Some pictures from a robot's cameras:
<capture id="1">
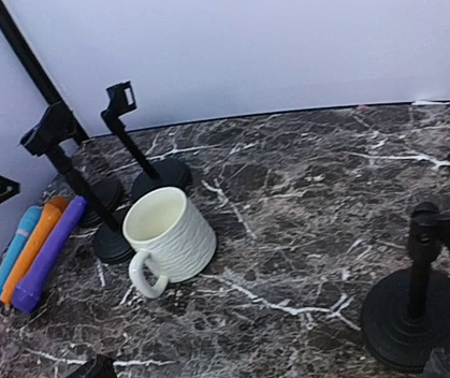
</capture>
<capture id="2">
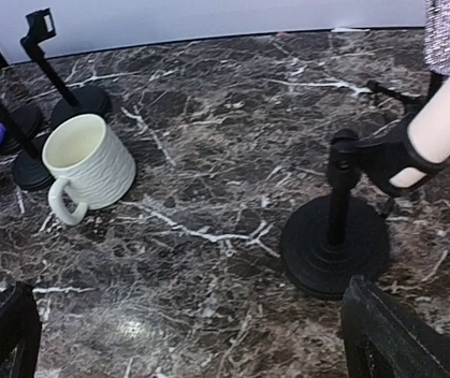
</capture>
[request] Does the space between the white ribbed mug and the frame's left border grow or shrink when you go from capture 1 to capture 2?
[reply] Shrink
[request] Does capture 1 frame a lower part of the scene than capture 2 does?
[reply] No
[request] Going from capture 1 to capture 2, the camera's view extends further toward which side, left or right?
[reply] Right
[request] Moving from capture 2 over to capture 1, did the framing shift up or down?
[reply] Up
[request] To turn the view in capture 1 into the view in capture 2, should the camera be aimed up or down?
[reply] Down
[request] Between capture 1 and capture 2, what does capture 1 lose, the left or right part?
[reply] Right
